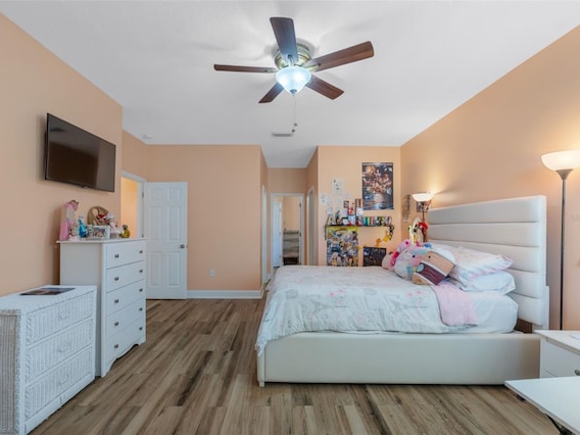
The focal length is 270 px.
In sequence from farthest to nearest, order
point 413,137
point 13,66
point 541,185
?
1. point 413,137
2. point 541,185
3. point 13,66

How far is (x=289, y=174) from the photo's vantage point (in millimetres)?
6567

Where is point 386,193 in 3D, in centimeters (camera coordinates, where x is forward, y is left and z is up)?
(473, -167, 42)

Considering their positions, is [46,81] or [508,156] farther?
[508,156]

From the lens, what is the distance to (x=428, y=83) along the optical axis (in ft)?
8.77

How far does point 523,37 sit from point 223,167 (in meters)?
3.93

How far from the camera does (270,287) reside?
2625 millimetres

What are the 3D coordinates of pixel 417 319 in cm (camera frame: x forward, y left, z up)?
(215, -100, -80)

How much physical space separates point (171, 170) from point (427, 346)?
444cm

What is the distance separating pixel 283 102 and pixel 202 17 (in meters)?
1.35

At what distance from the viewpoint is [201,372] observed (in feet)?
7.54

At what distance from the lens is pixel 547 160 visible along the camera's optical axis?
6.51 ft

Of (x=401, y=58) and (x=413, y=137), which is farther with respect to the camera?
(x=413, y=137)

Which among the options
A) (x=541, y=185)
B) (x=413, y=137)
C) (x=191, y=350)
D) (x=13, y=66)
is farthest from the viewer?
(x=413, y=137)

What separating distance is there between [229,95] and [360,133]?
2135mm

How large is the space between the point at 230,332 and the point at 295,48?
296 centimetres

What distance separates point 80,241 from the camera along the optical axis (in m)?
2.14

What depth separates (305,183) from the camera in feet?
21.4

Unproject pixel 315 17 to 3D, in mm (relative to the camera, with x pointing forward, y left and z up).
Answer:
(1813, -164, 1351)

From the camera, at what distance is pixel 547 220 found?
7.31 ft

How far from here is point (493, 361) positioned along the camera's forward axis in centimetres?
214

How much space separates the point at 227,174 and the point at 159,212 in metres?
1.36
